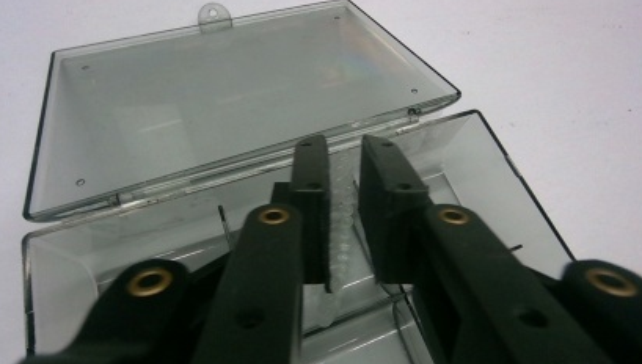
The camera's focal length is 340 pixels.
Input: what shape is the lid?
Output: a flat rectangle
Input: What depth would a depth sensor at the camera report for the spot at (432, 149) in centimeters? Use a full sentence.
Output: Looking through the camera, the spot at (432, 149) is about 18 cm away.
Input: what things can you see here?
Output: open clear box, black gripper, whitish translucent strip, white surface
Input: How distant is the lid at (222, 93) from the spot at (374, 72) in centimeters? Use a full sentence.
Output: The direct distance between the spot at (374, 72) and the lid at (222, 93) works out to 9 cm.
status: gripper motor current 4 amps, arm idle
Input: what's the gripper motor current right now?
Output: the gripper motor current is 4 amps.
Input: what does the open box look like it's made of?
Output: it looks like clear plastic.
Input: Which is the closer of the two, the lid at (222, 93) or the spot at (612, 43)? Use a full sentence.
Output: Depth-wise, of the lid at (222, 93) and the spot at (612, 43), the nearer is the lid at (222, 93).
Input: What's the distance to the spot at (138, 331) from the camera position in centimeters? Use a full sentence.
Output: The spot at (138, 331) appears at a camera distance of 5 cm.
